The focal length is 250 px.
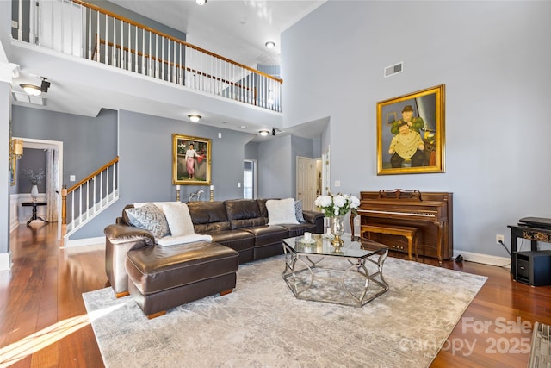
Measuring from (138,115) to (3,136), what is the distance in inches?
91.8

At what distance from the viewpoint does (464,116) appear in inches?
142

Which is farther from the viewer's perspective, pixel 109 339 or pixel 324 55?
pixel 324 55

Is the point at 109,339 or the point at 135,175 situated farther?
the point at 135,175

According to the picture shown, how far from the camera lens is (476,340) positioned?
1724 mm

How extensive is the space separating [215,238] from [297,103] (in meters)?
4.13

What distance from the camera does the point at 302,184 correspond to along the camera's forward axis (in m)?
7.84

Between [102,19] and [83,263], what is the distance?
5.26 meters

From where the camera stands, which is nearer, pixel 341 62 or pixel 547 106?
pixel 547 106

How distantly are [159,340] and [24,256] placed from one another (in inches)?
144

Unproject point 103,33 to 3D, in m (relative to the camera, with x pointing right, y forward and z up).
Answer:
(-3.85, 5.64, 3.37)

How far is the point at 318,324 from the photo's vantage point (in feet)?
6.27

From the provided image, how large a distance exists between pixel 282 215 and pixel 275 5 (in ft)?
15.7

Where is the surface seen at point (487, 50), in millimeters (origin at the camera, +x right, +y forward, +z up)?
(2891, 3430, 1818)

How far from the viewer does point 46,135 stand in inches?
209

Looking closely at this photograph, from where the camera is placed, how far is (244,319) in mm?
1987

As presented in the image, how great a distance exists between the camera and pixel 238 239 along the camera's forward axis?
3338 millimetres

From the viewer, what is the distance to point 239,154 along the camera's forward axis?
7043mm

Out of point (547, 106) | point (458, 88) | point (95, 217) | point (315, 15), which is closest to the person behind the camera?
point (547, 106)

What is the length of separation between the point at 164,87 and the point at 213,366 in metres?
4.64

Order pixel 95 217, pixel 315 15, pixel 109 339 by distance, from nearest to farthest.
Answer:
pixel 109 339
pixel 95 217
pixel 315 15

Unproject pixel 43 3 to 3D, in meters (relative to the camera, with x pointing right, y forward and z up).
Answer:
(-3.67, 3.98, 2.86)

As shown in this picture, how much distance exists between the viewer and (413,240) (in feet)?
12.4
